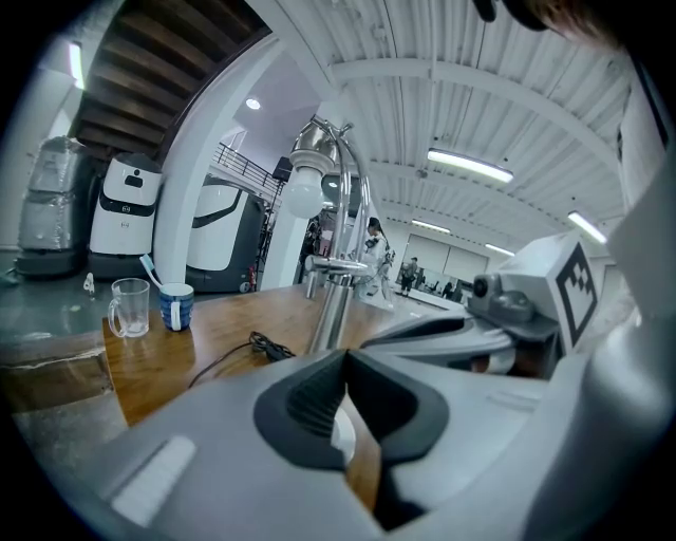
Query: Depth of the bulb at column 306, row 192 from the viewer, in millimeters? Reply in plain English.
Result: Estimated at 165 millimeters.
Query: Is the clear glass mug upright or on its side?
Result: The clear glass mug is upright.
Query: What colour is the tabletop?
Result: The tabletop is brown.
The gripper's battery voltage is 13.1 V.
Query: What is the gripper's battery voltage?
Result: The gripper's battery voltage is 13.1 V.
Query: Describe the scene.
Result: A gripper with black-lined jaws reaches over a wooden table holding a clear glass mug, a patterned cup, a dark cable and a chrome stand with a bulb. Behind it is a large indoor space with white machines, a staircase and a few people. The white ceiling is ribbed and has long bright lights.
